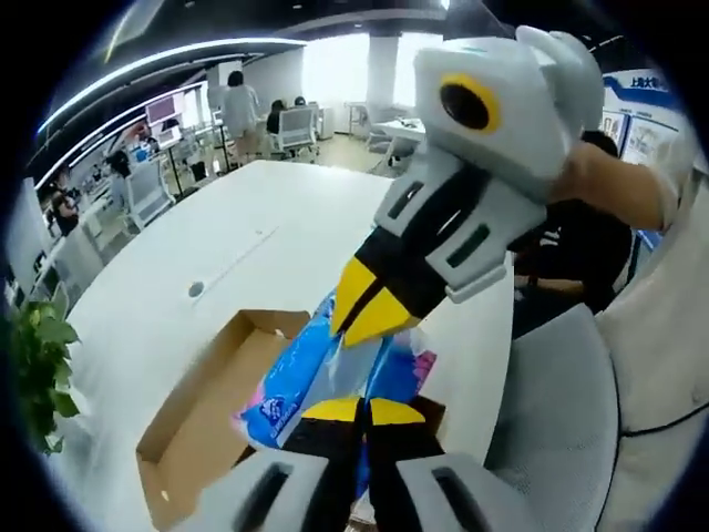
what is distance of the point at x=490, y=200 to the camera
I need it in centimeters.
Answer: 9.0 centimeters
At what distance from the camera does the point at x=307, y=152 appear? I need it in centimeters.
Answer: 304.6 centimeters
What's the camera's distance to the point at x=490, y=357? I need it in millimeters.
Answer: 333 millimeters
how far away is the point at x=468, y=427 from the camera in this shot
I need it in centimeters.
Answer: 26.0 centimeters
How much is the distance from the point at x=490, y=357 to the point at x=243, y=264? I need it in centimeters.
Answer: 51.0 centimeters
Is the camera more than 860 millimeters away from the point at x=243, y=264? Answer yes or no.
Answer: no
